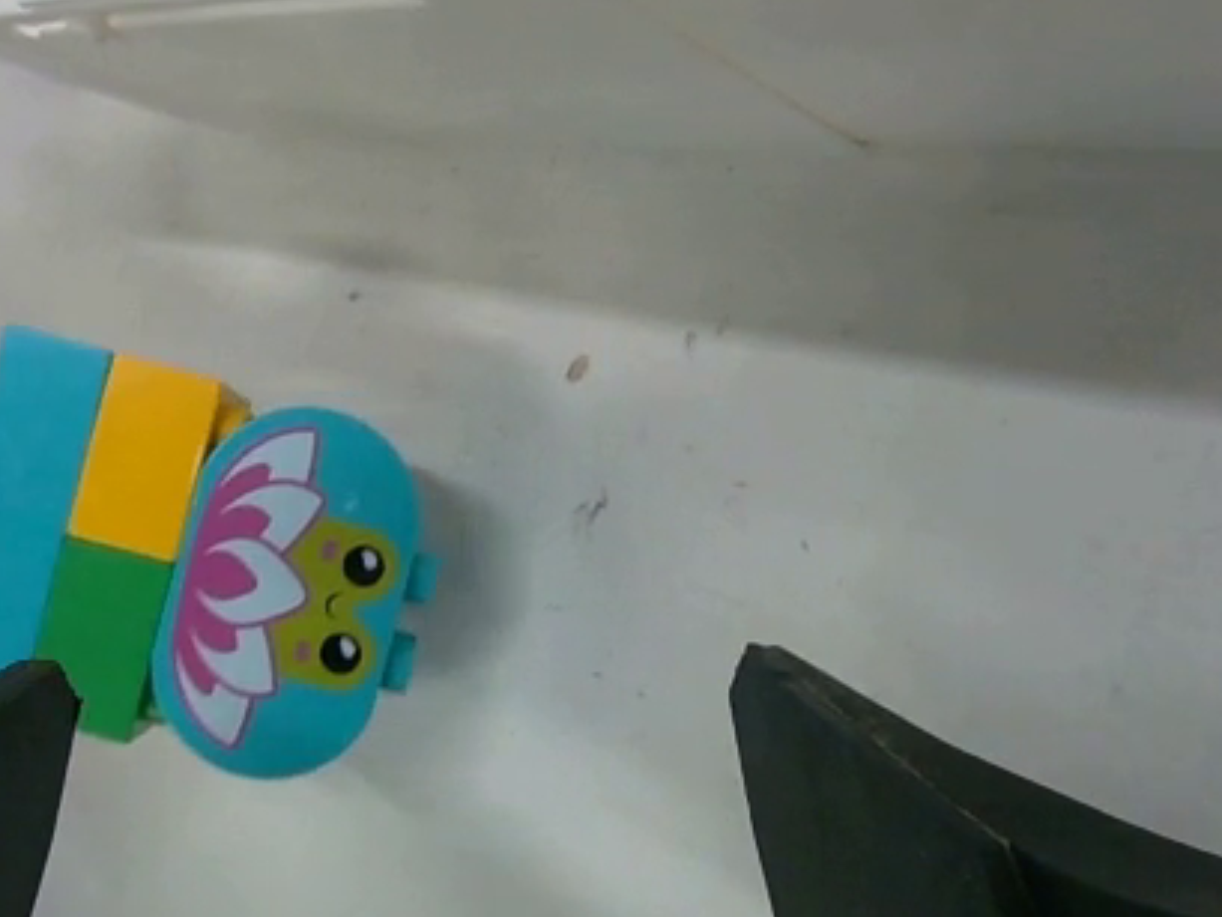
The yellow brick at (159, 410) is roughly 0.8 in across.
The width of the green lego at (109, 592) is 0.7 in.
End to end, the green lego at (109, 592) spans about 1.2 in.
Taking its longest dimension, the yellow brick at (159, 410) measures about 1.2 in.
